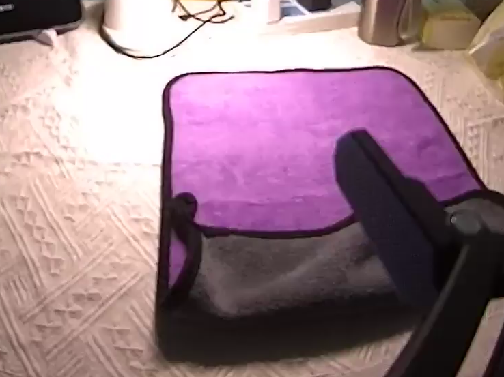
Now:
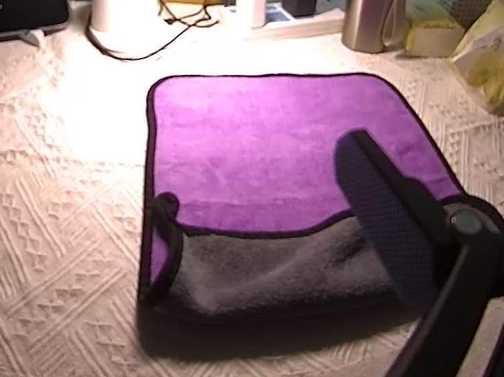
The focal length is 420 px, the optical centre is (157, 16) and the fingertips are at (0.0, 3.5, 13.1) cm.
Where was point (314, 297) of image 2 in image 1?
[335, 298]
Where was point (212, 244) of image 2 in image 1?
[231, 245]
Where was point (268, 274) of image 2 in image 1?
[288, 274]
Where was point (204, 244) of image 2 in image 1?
[223, 245]
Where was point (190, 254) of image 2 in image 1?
[209, 255]
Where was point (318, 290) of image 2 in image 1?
[339, 290]
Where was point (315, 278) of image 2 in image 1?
[336, 278]
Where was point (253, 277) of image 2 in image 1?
[273, 278]
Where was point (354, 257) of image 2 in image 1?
[375, 255]
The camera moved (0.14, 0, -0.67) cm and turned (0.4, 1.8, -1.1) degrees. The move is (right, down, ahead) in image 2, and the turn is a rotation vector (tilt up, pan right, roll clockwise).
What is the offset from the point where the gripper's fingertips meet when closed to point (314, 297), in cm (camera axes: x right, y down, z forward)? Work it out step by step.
Same point in image 1: (335, 298)
Lens distortion: too large to triangulate
Depth by eye ≈ 20.7 cm
Right of the camera ≈ 9.9 cm
Down from the camera ≈ 17.8 cm
From the fingertips = (right, down, depth) - fingertips = (9.9, 17.8, 20.7) - (0.0, 3.5, 13.1) = (9.9, 14.3, 7.6) cm
If I closed now, would that point be between the fingertips? no
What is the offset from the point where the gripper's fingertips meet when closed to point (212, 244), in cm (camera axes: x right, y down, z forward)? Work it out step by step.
Same point in image 1: (231, 245)
Lens distortion: too large to triangulate
Depth by eye ≈ 26.6 cm
Right of the camera ≈ 3.9 cm
Down from the camera ≈ 16.3 cm
From the fingertips = (right, down, depth) - fingertips = (3.9, 16.3, 26.6) - (0.0, 3.5, 13.1) = (3.9, 12.8, 13.5) cm
If I closed now, would that point be between the fingertips? no
